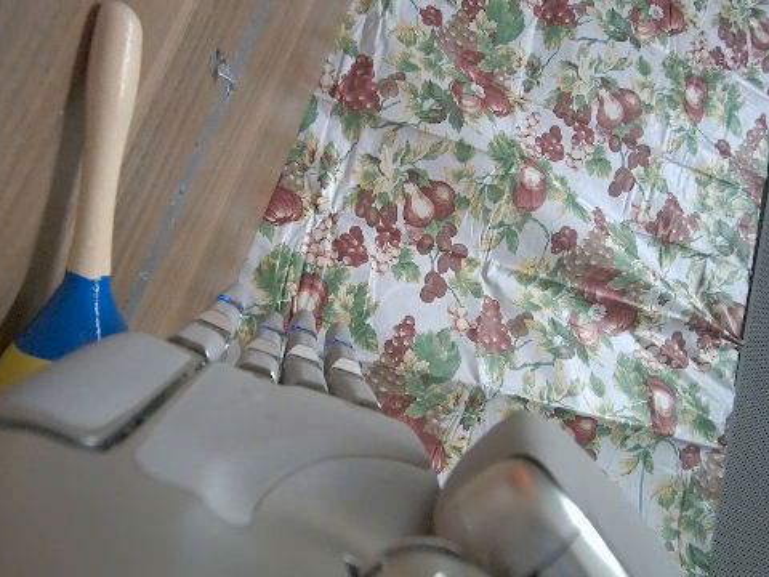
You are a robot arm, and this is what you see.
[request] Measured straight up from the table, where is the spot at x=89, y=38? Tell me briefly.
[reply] Its height is 0.0 centimeters.
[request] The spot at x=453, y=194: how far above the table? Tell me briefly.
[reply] Its height is 26.0 centimeters.
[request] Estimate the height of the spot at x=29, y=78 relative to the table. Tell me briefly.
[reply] It's 0.0 centimeters up.
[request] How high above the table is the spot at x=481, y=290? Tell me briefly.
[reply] Its height is 36.3 centimeters.
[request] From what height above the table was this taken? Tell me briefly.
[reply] The camera is at 12.0 centimeters.
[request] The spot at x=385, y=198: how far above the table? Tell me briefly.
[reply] It's 15.9 centimeters up.
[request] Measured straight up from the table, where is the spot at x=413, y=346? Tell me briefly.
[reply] Its height is 27.0 centimeters.
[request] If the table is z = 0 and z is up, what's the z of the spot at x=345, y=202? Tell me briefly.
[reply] Its height is 10.1 centimeters.
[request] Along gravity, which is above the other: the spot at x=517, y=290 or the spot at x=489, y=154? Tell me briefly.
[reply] The spot at x=517, y=290 is higher.
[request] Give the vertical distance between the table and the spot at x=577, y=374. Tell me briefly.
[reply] It's 54.6 centimeters up.
